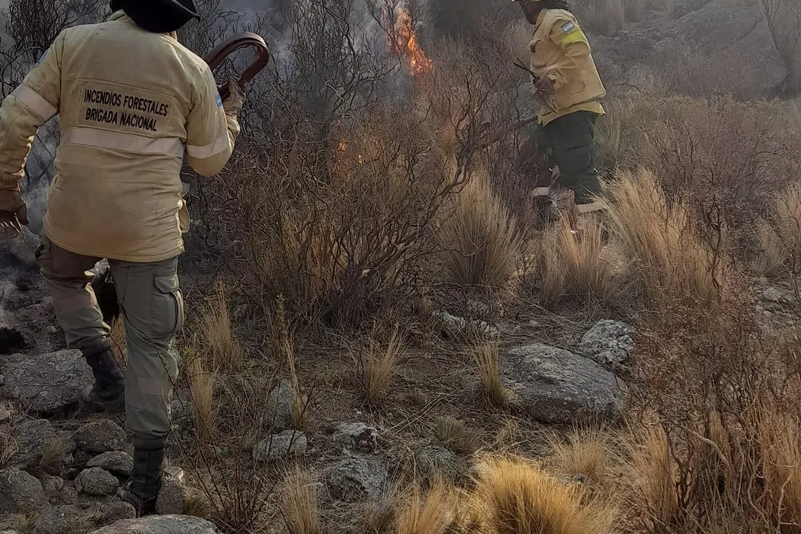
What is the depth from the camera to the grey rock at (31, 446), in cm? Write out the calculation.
Edges: (33, 418), (33, 468)
Actual size across the view ≈ 21.0 cm
Size in pixels = 468 - 418 = 50 px
Focal length ≈ 790 px
Depth = focal length * actual size / size in pixels = 790 * 21.0 / 50 = 331.8 cm
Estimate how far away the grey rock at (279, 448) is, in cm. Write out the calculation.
Edges: (252, 452), (307, 440)
Actual size across the view ≈ 23.1 cm
Size in pixels = sqrt((307 - 252)^2 + (452 - 440)^2) = 56 px
Depth = focal length * actual size / size in pixels = 790 * 23.1 / 56 = 325.9 cm
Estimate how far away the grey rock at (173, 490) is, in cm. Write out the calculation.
Edges: (175, 466), (170, 514)
Actual size across the view ≈ 18.1 cm
Size in pixels = sqrt((175 - 170)^2 + (514 - 466)^2) = 48 px
Depth = focal length * actual size / size in pixels = 790 * 18.1 / 48 = 297.9 cm
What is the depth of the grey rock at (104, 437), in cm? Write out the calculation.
Edges: (74, 438), (128, 438)
Actual size across the view ≈ 22.7 cm
Size in pixels = 128 - 74 = 54 px
Depth = focal length * actual size / size in pixels = 790 * 22.7 / 54 = 332.1 cm
